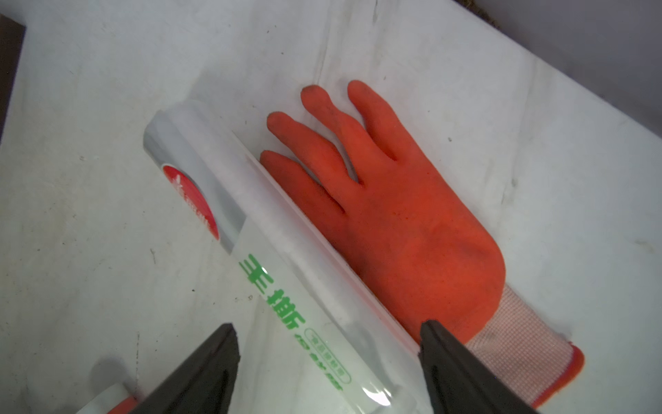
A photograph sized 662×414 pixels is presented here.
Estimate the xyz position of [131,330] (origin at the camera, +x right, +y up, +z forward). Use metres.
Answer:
(-0.167, -0.102, 0.198)

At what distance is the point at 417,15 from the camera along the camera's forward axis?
0.158m

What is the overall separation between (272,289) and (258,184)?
0.054 m

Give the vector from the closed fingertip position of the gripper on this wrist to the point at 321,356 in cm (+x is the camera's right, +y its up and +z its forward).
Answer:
(-0.3, -2.2, 2.3)

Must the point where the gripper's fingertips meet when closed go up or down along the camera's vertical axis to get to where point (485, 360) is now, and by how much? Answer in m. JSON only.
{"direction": "down", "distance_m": 0.041}

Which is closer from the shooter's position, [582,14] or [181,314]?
[582,14]

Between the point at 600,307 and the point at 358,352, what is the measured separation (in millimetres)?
150

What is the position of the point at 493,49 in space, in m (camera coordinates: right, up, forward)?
(0.107, 0.092, 0.149)

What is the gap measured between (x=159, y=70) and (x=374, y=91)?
18.0 cm

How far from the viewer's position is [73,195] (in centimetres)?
21.0

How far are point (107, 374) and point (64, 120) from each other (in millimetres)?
217

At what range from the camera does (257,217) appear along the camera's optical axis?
123 mm

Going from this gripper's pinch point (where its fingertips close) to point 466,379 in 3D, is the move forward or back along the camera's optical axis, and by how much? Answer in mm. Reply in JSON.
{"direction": "back", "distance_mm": 35}

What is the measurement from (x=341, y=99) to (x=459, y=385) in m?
0.156

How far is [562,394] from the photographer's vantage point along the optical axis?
142mm

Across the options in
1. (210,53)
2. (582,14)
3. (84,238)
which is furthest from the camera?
(84,238)

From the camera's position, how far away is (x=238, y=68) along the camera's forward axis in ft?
0.593

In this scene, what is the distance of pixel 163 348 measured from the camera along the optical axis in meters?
0.193

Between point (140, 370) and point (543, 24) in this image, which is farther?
point (140, 370)

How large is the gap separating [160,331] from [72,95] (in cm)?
21.3

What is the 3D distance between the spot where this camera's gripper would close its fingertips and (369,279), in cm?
6.1

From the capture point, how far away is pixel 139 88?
197 millimetres

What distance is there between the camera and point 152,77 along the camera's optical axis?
19.5 centimetres

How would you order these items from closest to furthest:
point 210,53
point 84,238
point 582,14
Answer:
point 582,14, point 210,53, point 84,238

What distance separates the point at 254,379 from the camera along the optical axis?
0.584ft

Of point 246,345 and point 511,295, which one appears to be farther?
point 246,345

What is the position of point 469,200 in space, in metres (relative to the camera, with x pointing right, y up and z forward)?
(0.093, 0.002, 0.151)
